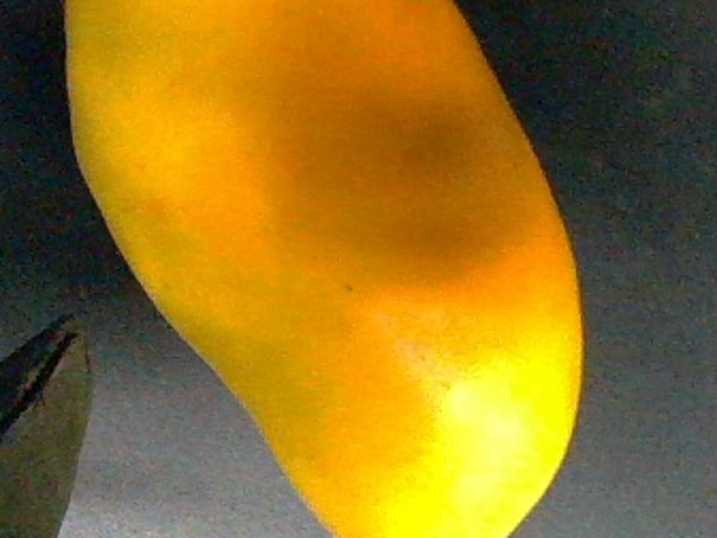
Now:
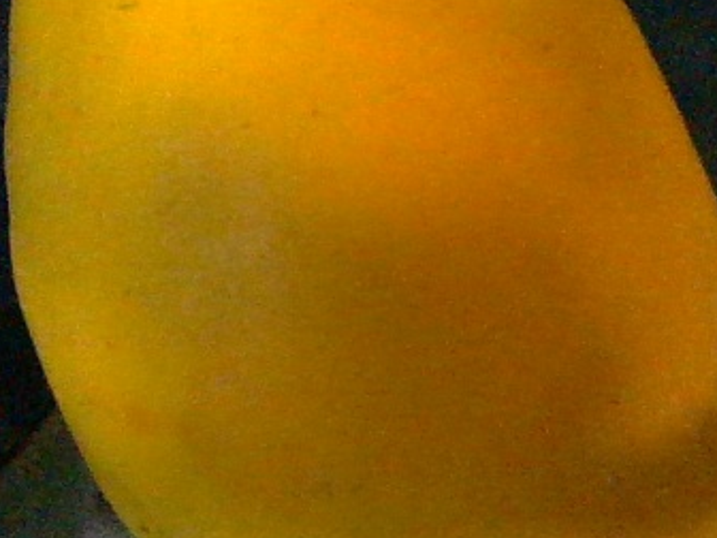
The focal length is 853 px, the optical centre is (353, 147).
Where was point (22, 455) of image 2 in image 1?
on the gripper
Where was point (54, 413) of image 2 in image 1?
on the gripper
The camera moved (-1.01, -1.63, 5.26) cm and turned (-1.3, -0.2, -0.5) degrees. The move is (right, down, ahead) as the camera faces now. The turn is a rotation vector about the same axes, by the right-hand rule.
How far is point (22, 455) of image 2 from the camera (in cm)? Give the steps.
In image 1: it moves with the camera, so can't triangulate
Depth ~ 7.9 cm
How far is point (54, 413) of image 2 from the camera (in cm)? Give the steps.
In image 1: it moves with the camera, so can't triangulate
Depth ~ 8.6 cm
